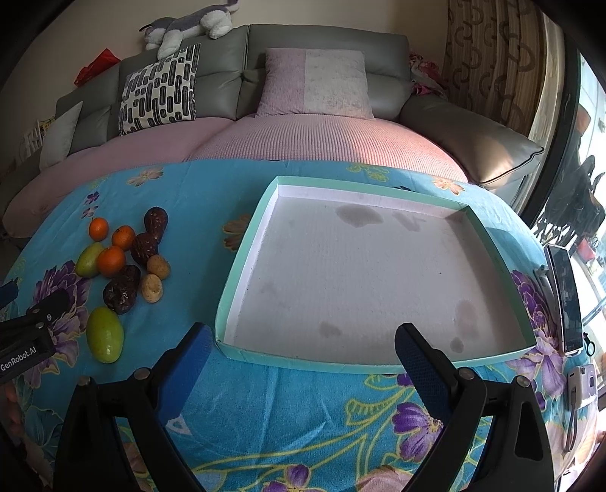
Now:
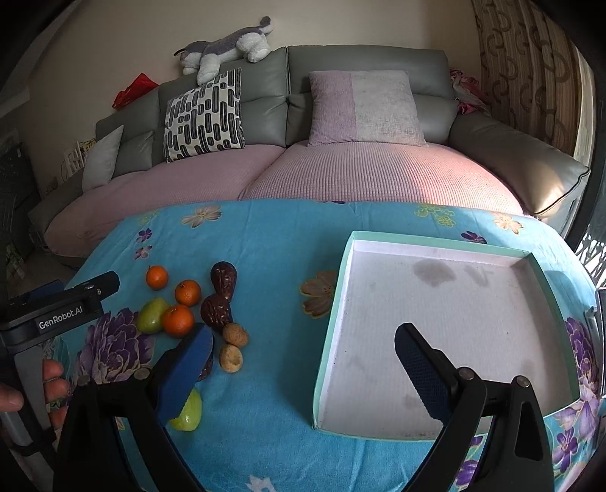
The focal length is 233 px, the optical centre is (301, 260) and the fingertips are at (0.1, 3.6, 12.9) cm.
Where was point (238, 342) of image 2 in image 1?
[159, 271]
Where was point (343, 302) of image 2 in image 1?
[261, 236]
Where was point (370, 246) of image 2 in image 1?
[294, 190]
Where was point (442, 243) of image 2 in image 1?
[368, 189]
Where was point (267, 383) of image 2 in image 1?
[182, 310]
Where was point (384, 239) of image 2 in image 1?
[308, 184]
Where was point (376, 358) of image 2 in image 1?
[290, 285]
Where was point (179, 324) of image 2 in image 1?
[111, 262]
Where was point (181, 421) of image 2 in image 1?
[103, 352]
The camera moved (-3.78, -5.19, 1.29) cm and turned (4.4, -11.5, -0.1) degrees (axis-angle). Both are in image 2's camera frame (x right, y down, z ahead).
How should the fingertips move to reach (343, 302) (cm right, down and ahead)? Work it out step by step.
Same point in image 1: (261, 236)
Lens distortion: small
Corrected for the turn = (261, 236) rotated by (-4.4, 11.5, 0.1) degrees = (308, 254)
Parallax in y = 254 - 302 = -48 px
Pixels from centre = 254 - 260 = -6 px
Depth = (focal length * move down - pixels from centre * move ahead) / parallax = (233 * (-5.19) - (-6) * 1.29) / (-48) = (-1209.27 - (-7.74)) / (-48) = -1201.53 / (-48) = 25.0 cm
Right of the camera = (x - centre x) * depth / focal length = (343 - 301) * 25.0 / 233 = 4.5 cm
Down from the camera = (y - centre y) * depth / focal length = (302 - 260) * 25.0 / 233 = 4.5 cm
From the fingertips = (right, down, depth) - fingertips = (4.5, 4.5, 25.0) - (0.1, 3.6, 12.9) = (4.4, 0.9, 12.1) cm
Between the fingers? no
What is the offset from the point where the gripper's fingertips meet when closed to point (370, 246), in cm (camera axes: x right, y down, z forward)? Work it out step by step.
Same point in image 1: (294, 190)
Lens distortion: small
Corrected for the turn = (294, 190) rotated by (-4.4, 11.5, 0.1) degrees = (341, 208)
Parallax in y = 208 - 246 = -38 px
Pixels from centre = 208 - 260 = -52 px
Depth = (focal length * move down - pixels from centre * move ahead) / parallax = (233 * (-5.19) - (-52) * 1.29) / (-38) = (-1209.27 - (-67.08)) / (-38) = -1142.19 / (-38) = 30.1 cm
Right of the camera: about 9.1 cm
Down from the camera: about -1.9 cm
From the fingertips = (right, down, depth) - fingertips = (9.1, -1.9, 30.1) - (0.1, 3.6, 12.9) = (9.0, -5.5, 17.2) cm
Between the fingers? no
